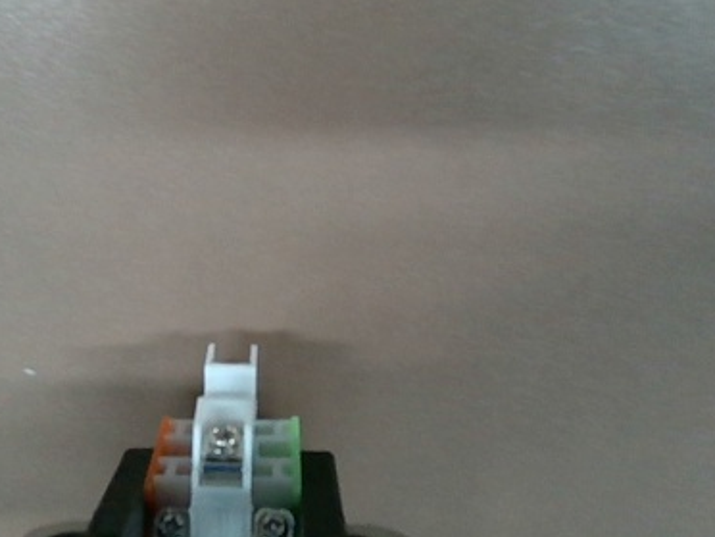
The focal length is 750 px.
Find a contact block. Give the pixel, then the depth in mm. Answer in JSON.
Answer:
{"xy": [225, 455], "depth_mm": 139}

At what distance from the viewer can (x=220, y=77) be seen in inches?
5.85

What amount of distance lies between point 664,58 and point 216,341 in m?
0.112

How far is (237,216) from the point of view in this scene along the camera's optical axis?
0.158 m

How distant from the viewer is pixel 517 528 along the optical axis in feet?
0.631

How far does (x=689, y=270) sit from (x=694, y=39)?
5.0cm

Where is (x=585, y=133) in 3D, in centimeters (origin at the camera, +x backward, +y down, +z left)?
(-16.2, -2.9, -4.7)

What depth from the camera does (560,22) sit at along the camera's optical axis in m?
0.154

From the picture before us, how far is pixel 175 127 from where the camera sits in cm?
15.1

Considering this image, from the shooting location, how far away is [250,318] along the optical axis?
166mm

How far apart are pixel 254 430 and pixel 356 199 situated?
0.053m

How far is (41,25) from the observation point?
0.141 m

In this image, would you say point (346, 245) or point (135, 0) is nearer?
point (135, 0)

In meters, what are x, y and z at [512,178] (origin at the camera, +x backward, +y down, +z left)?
(-0.163, -0.019, -0.033)

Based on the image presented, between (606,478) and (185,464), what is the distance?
0.342ft

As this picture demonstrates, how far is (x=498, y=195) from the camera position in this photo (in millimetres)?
164

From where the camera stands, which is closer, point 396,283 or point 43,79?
point 43,79
